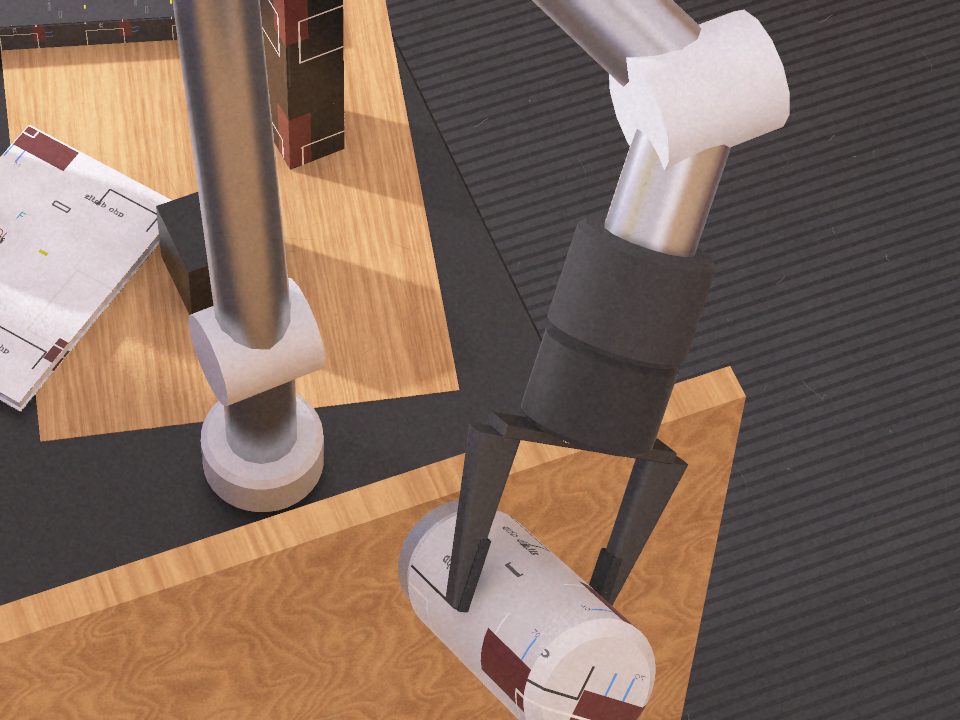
Which of the jar near (x=529, y=625) and the book near (x=62, y=253) is at the greater distance from the camera?
The book
Which has the lower depth value, point (x=716, y=244) or point (x=676, y=417)?
Point (x=676, y=417)
Is it the case that point (x=285, y=212) lies farther from the camera than point (x=944, y=687)? Answer yes or no.
No
how far behind point (x=231, y=440), depth-wise, is point (x=896, y=458)? I need it in cm. A rough figure will do. Write numbers in words.
Eighty-three centimetres
What's the distance to point (x=671, y=637) from the camera position? I need it in cm. A rough figure will do. Write numbers in words.
One hundred seventy-eight centimetres
Please estimate how far the jar near (x=529, y=625) lies from point (x=676, y=417). I need it in cm. A rough figure will do. Write numbers in words.
Twenty-six centimetres
Checking: how far is point (x=671, y=637) from the book near (x=62, y=253)? I need it in cm. A rough figure will do. Write numbers in words.
Forty-six centimetres
